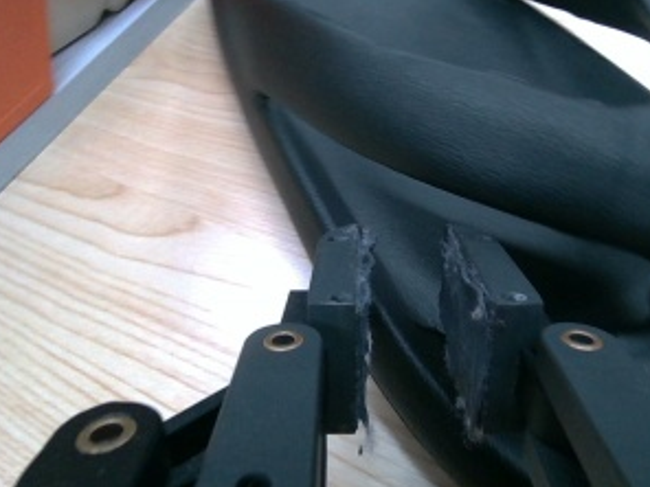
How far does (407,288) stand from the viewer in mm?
116

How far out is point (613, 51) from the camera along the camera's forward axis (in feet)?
0.561

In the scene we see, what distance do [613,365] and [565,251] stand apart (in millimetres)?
58

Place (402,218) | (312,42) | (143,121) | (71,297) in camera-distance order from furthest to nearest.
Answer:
(143,121), (71,297), (402,218), (312,42)

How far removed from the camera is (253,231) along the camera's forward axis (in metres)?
0.156

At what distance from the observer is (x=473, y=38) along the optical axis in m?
0.175

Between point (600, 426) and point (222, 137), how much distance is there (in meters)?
0.157

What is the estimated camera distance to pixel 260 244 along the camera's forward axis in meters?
0.153

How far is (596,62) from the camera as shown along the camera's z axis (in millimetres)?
162

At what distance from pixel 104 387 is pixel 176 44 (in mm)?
146

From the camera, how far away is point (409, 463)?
114 mm

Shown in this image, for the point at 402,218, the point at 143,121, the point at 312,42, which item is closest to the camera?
the point at 312,42

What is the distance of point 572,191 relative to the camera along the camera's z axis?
3.17 inches

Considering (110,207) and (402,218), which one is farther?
(110,207)

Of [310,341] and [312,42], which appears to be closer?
[310,341]

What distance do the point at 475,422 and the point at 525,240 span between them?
0.057 meters

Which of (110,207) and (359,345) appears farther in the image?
(110,207)

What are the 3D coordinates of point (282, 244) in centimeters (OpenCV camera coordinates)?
(-1.3, 0.0, 15.2)

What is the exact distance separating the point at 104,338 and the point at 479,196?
0.382ft

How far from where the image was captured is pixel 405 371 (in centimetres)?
9.7

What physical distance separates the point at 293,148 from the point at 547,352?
10.7 cm

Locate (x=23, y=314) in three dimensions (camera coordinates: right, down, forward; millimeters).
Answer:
(-92, 22, 154)

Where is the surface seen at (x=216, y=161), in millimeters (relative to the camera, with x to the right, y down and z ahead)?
(-38, -29, 174)
